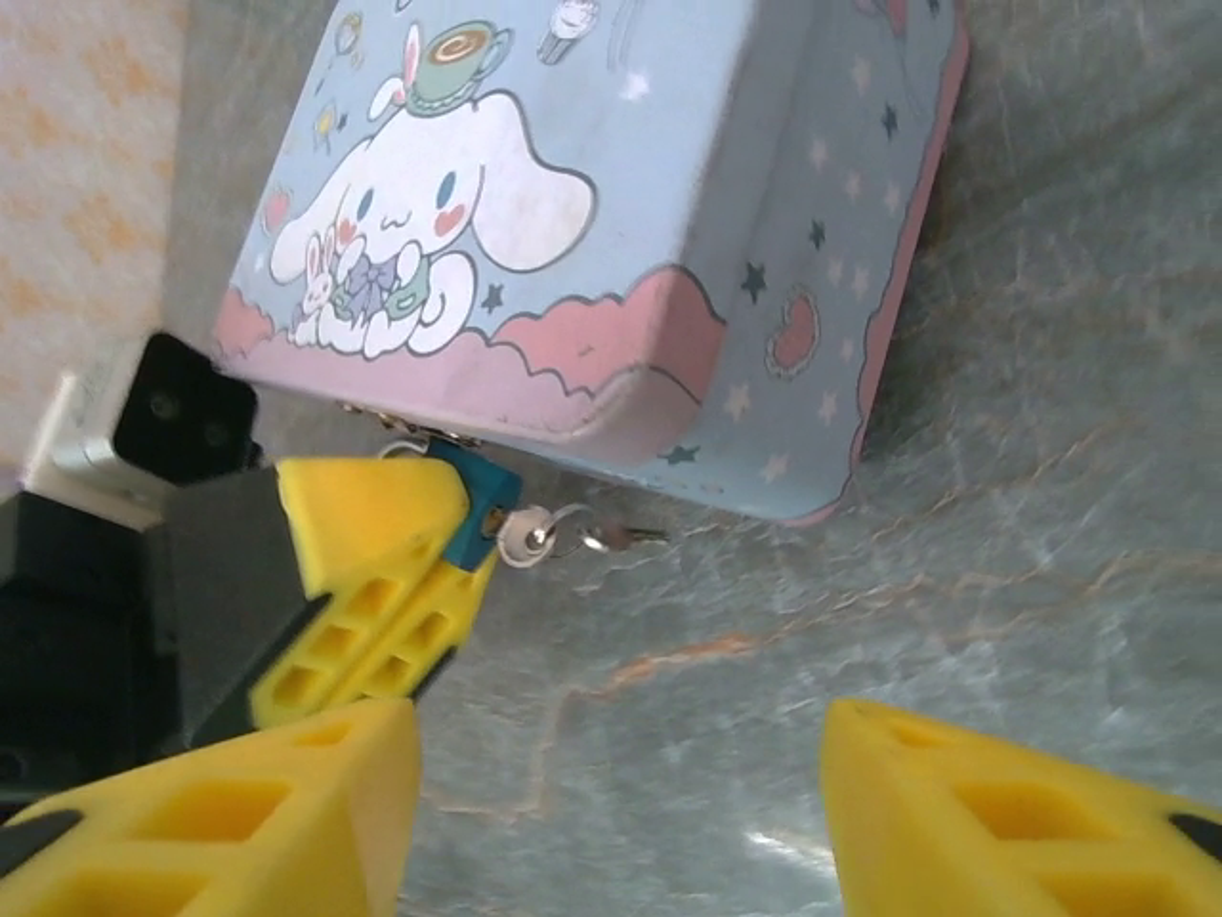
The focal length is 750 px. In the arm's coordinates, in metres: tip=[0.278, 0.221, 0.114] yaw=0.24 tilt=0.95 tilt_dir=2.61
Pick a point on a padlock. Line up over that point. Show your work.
Padlock: at (480, 509)
Where the gripper would land: (938, 660)
Gap right in the image ≈ -0.069 m
Gap up in the image ≈ 0.033 m
Image right, in the arm's axes = (cos(yaw), sin(yaw)) = (cos(0.24), sin(0.24)) = (0.971, 0.238)
Image up, in the arm's axes = (-sin(yaw), cos(yaw)) = (-0.238, 0.971)
Move = gap right · image right + gap up · image up = -0.069 · (0.971, 0.238) + 0.033 · (-0.238, 0.971) = (-0.075, 0.016) m
Target = tip + move = (0.278, 0.221) + (-0.075, 0.016) = (0.203, 0.237) m
Distance to move = √((-0.075)² + 0.016²) = 0.077 m
Lined up already (within 0.02 m)? 0.077 ≥ 0.02, so no
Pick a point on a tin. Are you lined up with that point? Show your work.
Tin: at (631, 287)
Where the gripper would land: (938, 660)
Gap right in the image ≈ -0.003 m
Gap up in the image ≈ 0.060 m
Image right, in the arm's axes = (cos(yaw), sin(yaw)) = (cos(0.24), sin(0.24)) = (0.971, 0.238)
Image up, in the arm's axes = (-sin(yaw), cos(yaw)) = (-0.238, 0.971)
Move = gap right · image right + gap up · image up = -0.003 · (0.971, 0.238) + 0.060 · (-0.238, 0.971) = (-0.017, 0.058) m
Target = tip + move = (0.278, 0.221) + (-0.017, 0.058) = (0.261, 0.279) m
Distance to move = √((-0.017)² + 0.058²) = 0.060 m
Lined up (within 0.02 m)? 0.060 ≥ 0.02, so no
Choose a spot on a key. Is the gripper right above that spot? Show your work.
Key: at (545, 537)
Where the gripper would land: (938, 660)
Gap right in the image ≈ -0.058 m
Gap up in the image ≈ 0.027 m
Image right, in the arm's axes = (cos(yaw), sin(yaw)) = (cos(0.24), sin(0.24)) = (0.971, 0.238)
Image up, in the arm's axes = (-sin(yaw), cos(yaw)) = (-0.238, 0.971)
Move = gap right · image right + gap up · image up = -0.058 · (0.971, 0.238) + 0.027 · (-0.238, 0.971) = (-0.063, 0.012) m
Target = tip + move = (0.278, 0.221) + (-0.063, 0.012) = (0.215, 0.233) m
Distance to move = √((-0.063)² + 0.012²) = 0.064 m
Lined up (within 0.02 m)? 0.064 ≥ 0.02, so no
